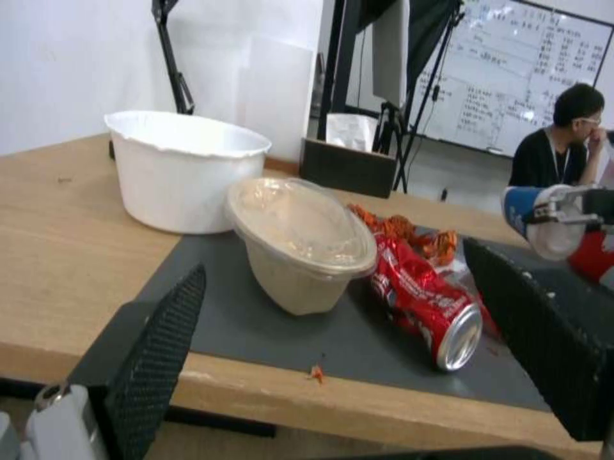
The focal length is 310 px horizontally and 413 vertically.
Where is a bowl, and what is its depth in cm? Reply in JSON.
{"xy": [301, 242], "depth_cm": 27.7}
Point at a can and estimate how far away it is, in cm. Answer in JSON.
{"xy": [425, 299], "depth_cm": 29.7}
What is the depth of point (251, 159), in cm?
41.2
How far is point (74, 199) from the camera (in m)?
0.44
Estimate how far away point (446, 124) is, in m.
2.58
